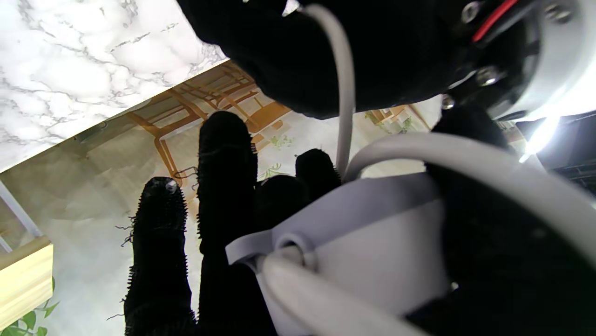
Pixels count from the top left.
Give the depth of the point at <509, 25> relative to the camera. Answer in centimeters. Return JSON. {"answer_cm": 11.9}
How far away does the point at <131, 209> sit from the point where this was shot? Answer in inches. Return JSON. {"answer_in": 22.8}
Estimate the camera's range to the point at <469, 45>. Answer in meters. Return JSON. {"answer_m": 0.128}
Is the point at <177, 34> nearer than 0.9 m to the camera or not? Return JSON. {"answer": true}
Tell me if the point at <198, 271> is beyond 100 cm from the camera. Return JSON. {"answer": false}
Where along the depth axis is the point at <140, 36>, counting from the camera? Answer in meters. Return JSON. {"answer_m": 0.312}
